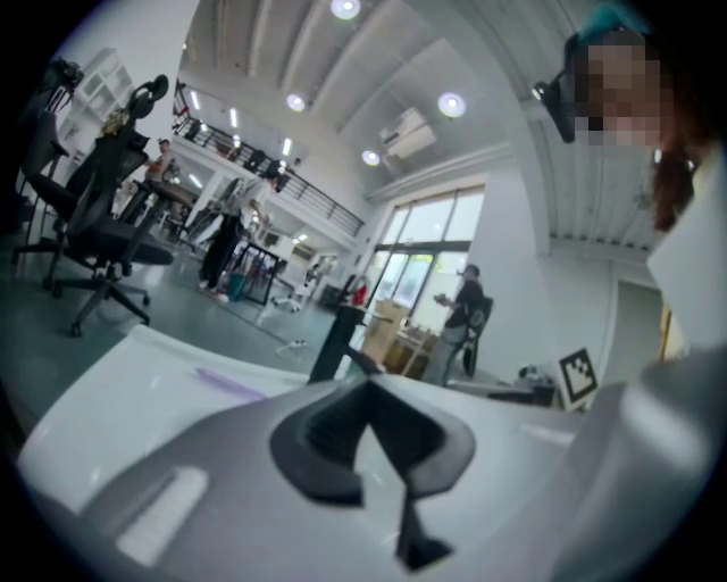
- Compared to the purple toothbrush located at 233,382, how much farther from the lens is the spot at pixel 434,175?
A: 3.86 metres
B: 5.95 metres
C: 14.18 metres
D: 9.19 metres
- A
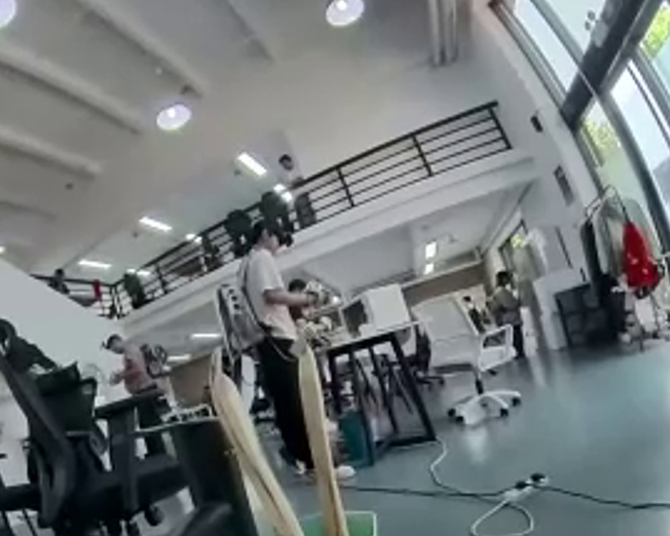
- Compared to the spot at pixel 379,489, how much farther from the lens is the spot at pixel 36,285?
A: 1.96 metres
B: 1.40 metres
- A
